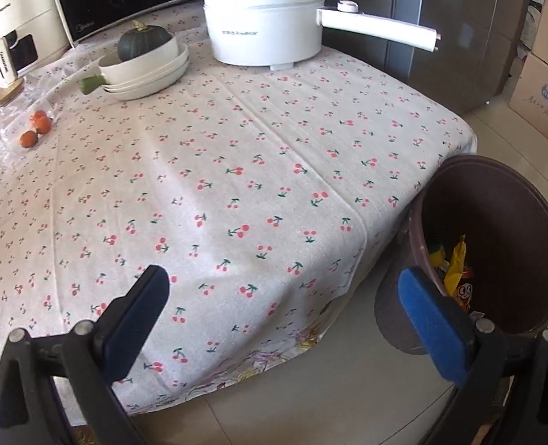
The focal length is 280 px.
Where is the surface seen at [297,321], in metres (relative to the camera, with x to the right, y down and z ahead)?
(0.024, 0.105, 0.277)

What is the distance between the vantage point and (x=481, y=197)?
334 mm

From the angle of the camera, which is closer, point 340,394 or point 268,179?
point 268,179

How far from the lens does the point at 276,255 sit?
21.6 cm

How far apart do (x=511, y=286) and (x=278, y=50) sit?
551 millimetres

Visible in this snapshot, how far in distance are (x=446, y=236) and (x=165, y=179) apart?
458 mm

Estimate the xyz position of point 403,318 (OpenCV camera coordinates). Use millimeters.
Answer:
(182, 142, 347)

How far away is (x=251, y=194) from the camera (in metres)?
0.255

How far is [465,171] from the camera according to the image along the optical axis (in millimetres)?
311

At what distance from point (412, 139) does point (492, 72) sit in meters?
0.835

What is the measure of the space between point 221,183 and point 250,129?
0.299 ft

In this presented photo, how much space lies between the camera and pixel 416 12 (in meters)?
0.346

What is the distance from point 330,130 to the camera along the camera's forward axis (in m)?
0.305

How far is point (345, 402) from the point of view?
1.300 feet

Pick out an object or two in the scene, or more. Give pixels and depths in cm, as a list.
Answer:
- green squash (141, 41): 34.0 cm
- white electric pot (264, 21): 33.7 cm
- cherry-print cloth (215, 178): 27.1 cm

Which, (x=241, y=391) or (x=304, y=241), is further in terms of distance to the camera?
(x=241, y=391)

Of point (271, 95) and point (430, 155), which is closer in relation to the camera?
point (430, 155)

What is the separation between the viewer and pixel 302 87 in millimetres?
371
